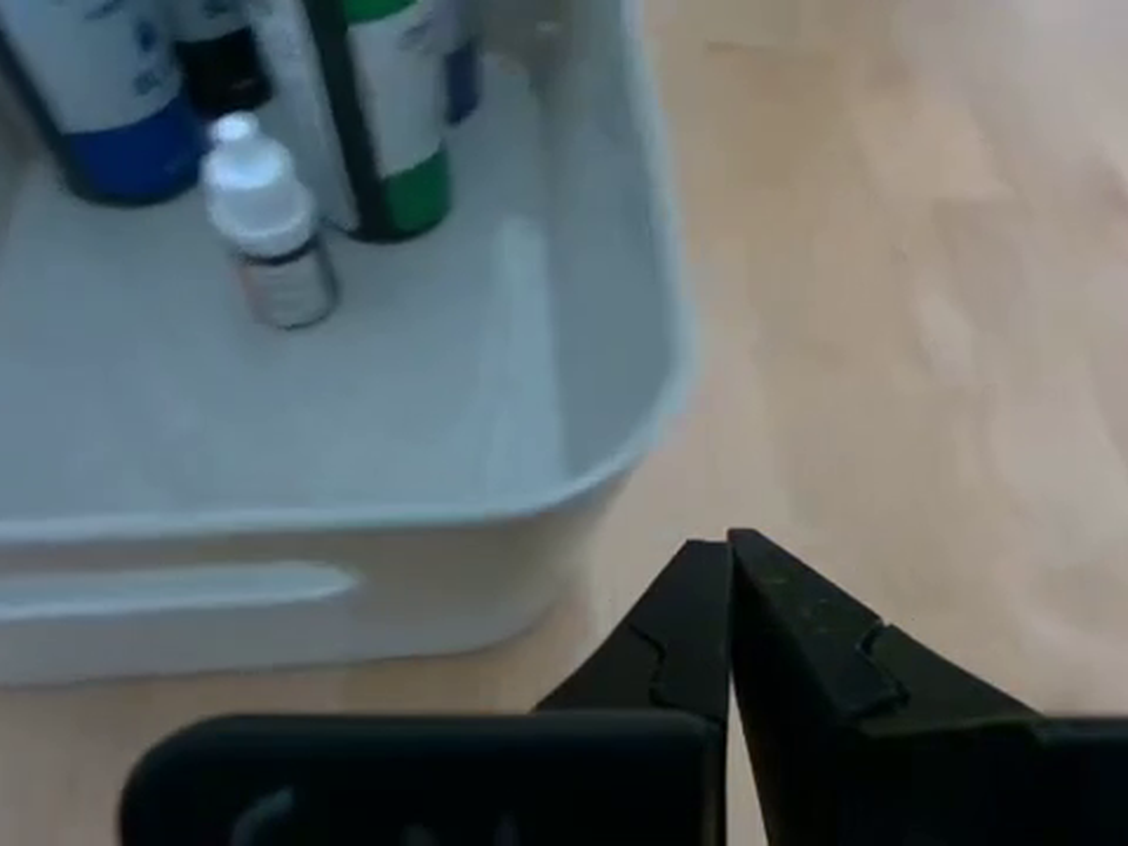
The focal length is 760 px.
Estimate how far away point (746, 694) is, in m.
0.088
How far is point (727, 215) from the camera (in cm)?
21.8
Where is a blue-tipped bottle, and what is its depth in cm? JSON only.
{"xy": [81, 50], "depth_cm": 14.3}
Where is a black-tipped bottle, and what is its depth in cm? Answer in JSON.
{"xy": [229, 85], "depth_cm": 18.3}
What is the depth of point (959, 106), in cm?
26.4
